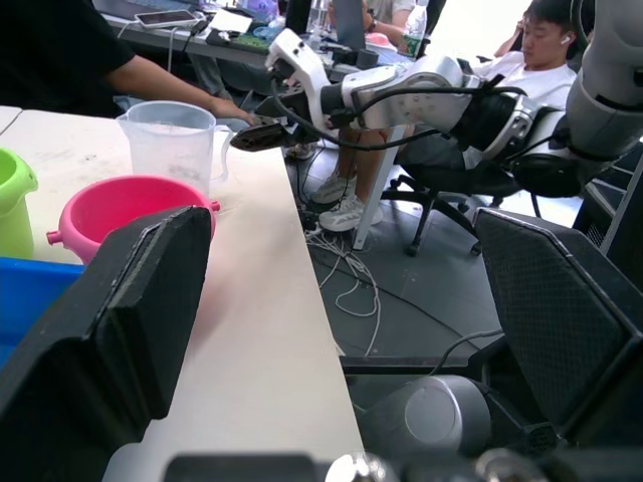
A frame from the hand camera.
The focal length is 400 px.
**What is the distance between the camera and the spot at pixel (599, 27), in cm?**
27.2 cm

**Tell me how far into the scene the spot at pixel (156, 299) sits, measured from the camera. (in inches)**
2.5 in

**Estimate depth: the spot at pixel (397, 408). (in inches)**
17.1 in

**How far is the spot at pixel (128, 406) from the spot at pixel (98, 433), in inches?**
0.2 in

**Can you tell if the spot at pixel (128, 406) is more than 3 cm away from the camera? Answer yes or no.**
Yes

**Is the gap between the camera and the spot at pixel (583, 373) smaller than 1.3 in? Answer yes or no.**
No

